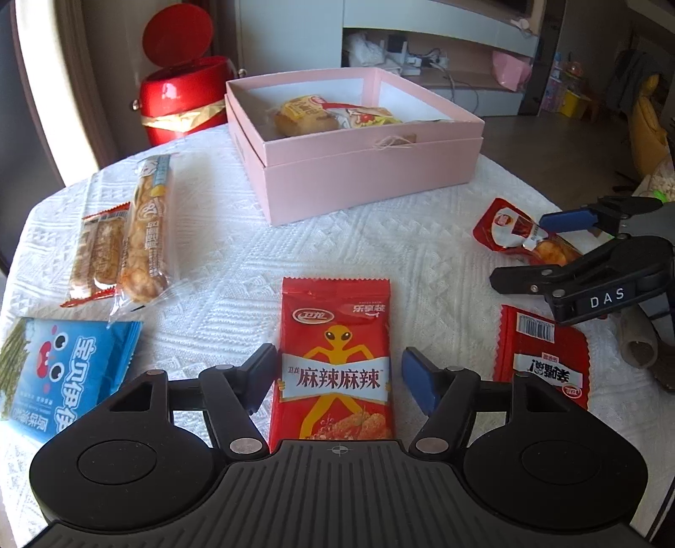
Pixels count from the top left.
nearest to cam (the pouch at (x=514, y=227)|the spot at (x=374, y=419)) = The spot at (x=374, y=419)
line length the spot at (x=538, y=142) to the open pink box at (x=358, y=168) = 2.302 m
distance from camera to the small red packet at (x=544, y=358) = 0.160 m
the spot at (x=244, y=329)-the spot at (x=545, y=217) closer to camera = The spot at (x=244, y=329)
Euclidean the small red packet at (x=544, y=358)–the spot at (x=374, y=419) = 0.113 m
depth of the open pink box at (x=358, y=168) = 0.222 m
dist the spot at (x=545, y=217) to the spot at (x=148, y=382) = 0.297 m
